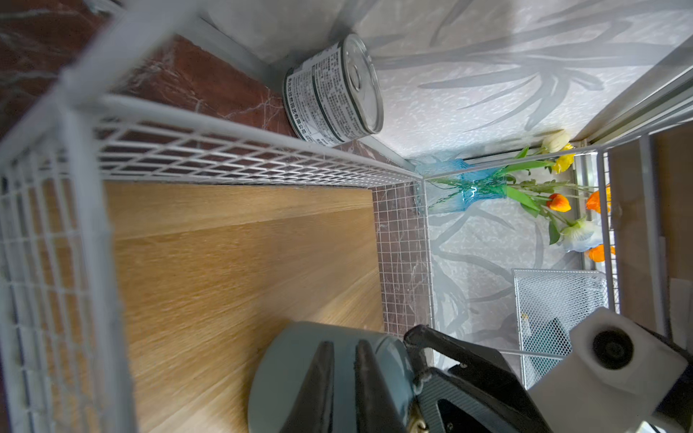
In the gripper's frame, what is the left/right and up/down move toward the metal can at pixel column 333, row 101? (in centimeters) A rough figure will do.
You'd move 1 cm to the left and 8 cm up.
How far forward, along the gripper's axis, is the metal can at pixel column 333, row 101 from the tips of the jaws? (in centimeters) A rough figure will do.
Around 14 cm to go.
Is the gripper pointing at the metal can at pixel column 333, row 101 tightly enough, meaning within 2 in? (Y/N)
N
